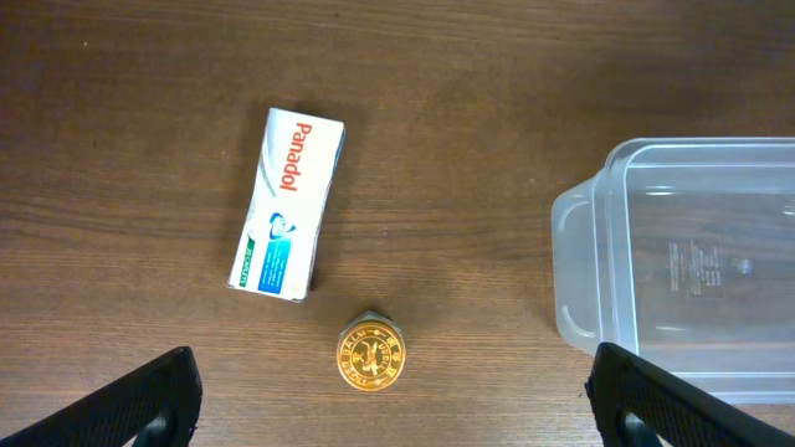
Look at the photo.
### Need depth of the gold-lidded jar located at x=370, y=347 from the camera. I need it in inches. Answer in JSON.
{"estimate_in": 9.1}

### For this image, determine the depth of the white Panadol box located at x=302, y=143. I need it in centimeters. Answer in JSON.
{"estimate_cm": 26.7}

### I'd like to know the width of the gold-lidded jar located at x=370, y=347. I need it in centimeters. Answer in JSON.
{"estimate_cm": 4.2}

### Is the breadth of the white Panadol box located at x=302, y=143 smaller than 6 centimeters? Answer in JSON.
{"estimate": true}

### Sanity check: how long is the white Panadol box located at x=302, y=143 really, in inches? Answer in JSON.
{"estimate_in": 4.7}

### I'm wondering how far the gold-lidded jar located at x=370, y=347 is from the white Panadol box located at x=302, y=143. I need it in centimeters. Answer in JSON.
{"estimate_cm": 13.8}

